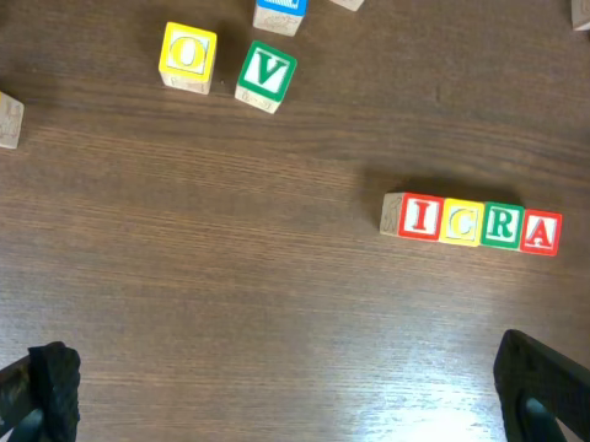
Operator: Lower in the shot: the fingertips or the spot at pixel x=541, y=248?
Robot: The fingertips
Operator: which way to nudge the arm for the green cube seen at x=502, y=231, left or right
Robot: Right
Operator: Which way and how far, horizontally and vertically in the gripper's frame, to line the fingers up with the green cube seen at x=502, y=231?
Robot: Right 158 millimetres / down 54 millimetres
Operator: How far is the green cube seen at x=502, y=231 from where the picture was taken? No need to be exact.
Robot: 274 millimetres
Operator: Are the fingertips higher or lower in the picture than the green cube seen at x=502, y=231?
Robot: Lower
